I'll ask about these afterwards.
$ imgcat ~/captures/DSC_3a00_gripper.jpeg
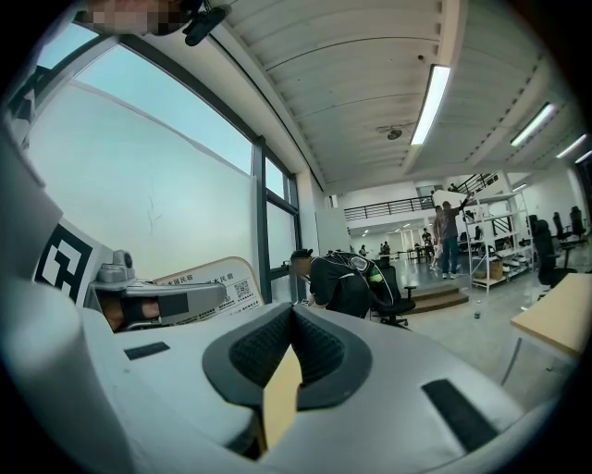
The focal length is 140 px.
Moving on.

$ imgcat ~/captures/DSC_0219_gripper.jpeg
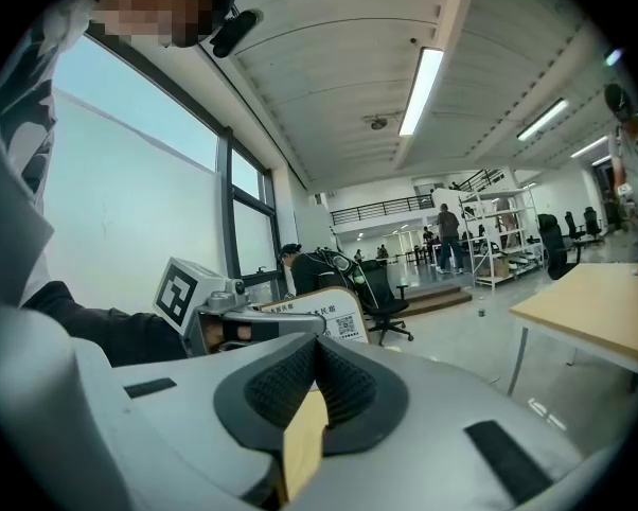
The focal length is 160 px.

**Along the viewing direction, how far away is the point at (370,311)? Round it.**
1.7 metres.

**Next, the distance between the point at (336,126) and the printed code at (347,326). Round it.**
2.5 metres.

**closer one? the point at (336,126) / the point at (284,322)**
The point at (284,322).

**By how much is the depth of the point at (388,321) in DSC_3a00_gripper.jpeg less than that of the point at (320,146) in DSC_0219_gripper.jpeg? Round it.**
0.7 metres.

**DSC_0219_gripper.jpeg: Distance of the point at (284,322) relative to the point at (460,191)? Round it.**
6.0 metres.

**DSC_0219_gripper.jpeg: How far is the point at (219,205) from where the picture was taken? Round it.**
1.2 metres.

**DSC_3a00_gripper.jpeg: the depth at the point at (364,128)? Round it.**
1.6 metres.

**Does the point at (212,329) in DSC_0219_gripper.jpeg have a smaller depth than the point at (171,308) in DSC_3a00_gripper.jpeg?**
No.

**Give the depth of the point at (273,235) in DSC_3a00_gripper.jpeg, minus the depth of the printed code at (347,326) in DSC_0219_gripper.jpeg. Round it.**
1.3 metres.

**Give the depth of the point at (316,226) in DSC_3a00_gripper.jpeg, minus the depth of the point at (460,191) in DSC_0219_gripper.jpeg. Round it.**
-1.8 metres.

